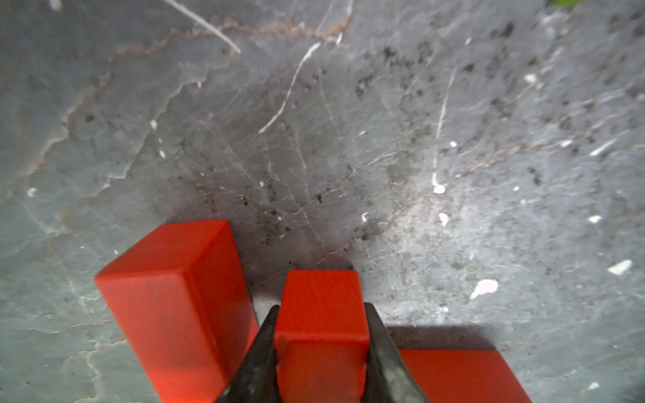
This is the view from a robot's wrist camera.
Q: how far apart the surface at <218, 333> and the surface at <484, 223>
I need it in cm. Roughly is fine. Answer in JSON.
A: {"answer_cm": 10}
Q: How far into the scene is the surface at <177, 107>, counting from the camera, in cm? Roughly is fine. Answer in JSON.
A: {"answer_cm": 8}
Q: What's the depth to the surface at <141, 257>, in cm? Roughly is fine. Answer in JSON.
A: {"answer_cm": 7}
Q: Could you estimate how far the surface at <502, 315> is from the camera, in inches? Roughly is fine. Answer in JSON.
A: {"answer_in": 4}
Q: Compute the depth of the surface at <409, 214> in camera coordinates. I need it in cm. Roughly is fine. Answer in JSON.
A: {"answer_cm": 9}
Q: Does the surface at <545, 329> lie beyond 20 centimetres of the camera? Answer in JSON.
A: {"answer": false}
